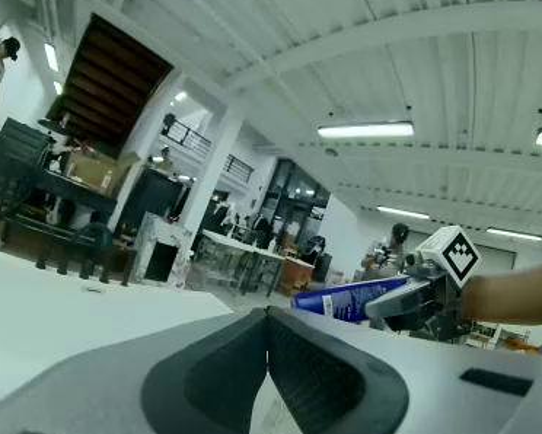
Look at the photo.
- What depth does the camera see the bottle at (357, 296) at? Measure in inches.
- 11.6 in
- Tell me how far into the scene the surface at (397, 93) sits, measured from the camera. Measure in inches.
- 77.6 in
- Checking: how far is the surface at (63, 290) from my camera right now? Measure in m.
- 0.687 m
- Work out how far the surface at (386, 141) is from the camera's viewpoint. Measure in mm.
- 2921 mm
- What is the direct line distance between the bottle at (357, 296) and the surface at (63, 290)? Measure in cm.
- 107.8 cm
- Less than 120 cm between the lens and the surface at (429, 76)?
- no
